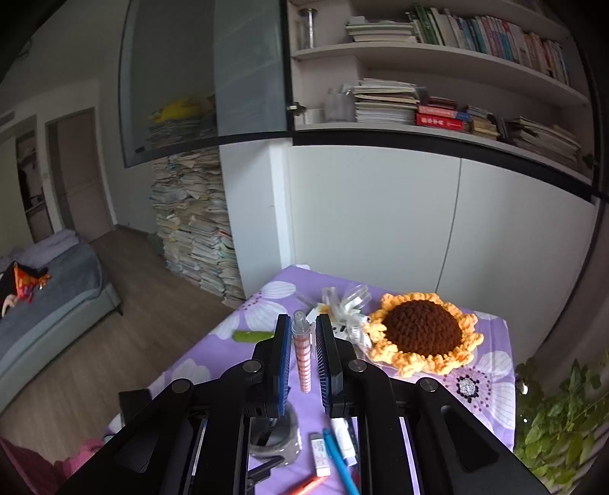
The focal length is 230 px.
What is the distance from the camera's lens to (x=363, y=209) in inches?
26.36

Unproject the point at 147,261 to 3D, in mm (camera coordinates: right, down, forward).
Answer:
(-1406, 8, 1792)

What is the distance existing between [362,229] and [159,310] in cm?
127.4

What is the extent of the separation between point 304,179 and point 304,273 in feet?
1.025

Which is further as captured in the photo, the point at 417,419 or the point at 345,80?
the point at 345,80

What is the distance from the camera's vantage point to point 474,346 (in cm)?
27.9

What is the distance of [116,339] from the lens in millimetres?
990

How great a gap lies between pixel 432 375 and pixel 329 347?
341 mm

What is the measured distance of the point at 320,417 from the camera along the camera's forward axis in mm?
278

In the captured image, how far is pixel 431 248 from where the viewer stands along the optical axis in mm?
617

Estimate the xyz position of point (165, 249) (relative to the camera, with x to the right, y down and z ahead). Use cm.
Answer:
(-103.6, -7.9, 154.9)

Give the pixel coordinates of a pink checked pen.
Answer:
(302,353)

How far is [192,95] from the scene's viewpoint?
1.230 ft

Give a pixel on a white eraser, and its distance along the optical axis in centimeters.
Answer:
(318, 453), 21.9 centimeters

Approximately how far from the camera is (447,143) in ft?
1.579

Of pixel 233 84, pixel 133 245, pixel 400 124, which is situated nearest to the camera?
pixel 233 84

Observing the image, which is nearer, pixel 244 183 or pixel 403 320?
pixel 403 320

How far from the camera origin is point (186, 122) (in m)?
0.389

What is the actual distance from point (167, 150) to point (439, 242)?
2.364 feet
